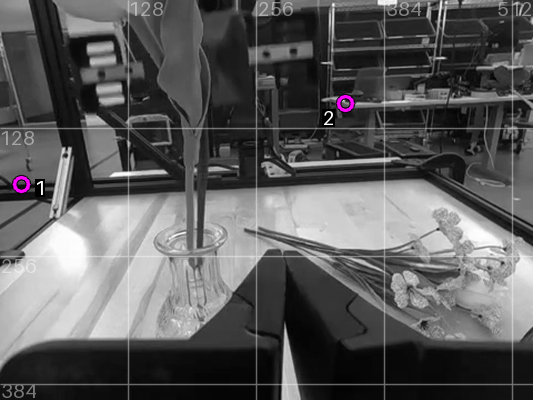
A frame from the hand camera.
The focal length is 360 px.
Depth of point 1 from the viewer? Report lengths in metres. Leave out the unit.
0.77

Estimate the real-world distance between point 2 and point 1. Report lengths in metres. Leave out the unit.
2.72

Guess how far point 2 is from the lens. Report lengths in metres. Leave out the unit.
3.07

